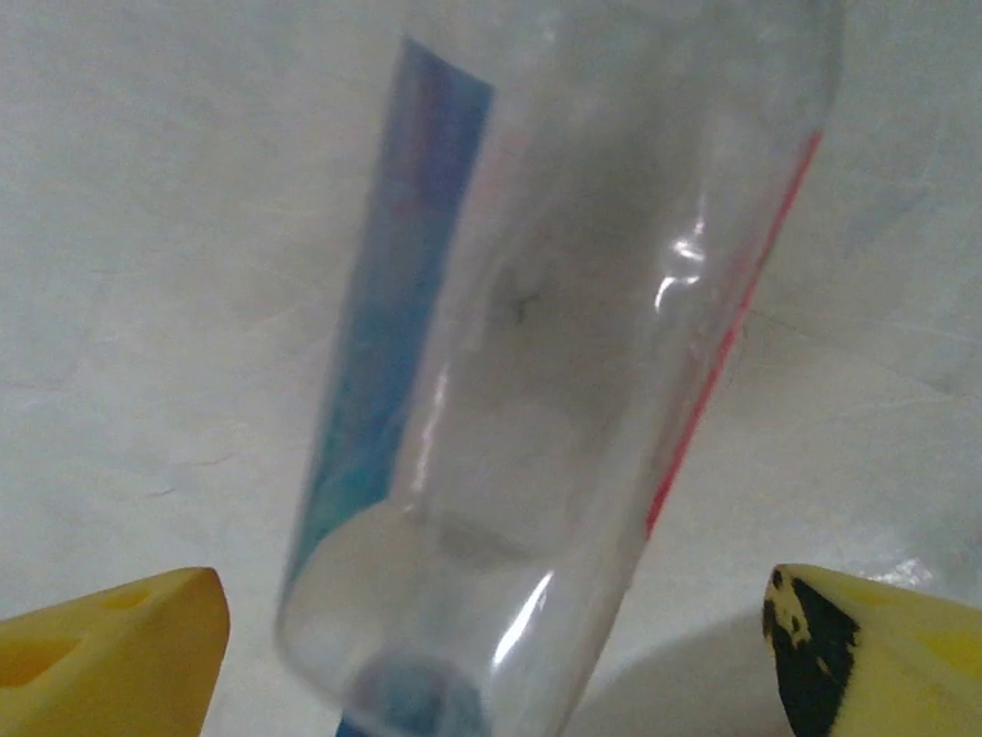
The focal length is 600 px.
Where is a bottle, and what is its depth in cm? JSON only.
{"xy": [594, 161], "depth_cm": 11.4}
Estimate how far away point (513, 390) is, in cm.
13.0
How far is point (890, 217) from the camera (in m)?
0.10
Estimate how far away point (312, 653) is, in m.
0.16
